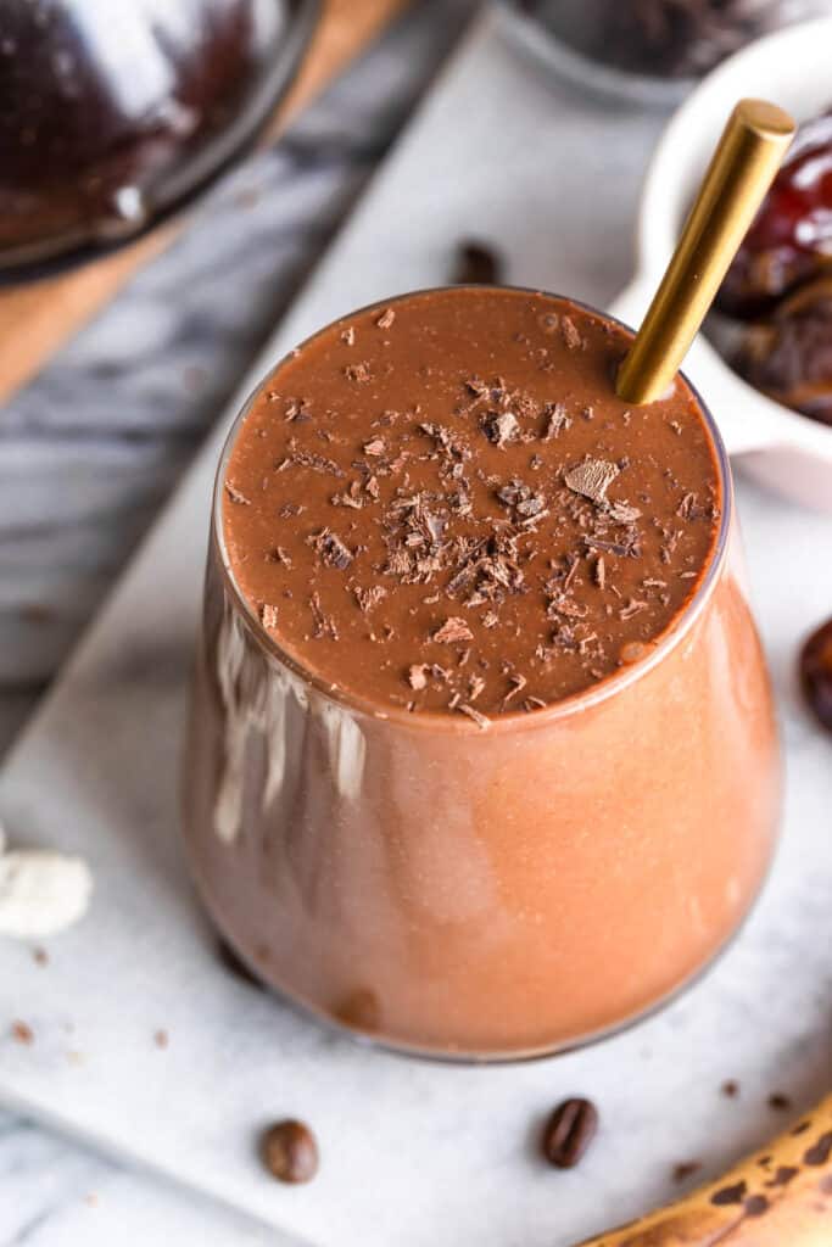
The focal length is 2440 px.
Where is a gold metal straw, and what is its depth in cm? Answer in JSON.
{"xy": [708, 245], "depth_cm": 34.0}
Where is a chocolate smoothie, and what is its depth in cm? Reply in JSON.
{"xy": [473, 681], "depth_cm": 33.9}
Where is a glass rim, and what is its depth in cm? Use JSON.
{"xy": [509, 717], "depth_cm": 33.6}
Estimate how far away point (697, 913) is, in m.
0.396
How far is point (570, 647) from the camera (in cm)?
34.2
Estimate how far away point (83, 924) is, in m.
0.427
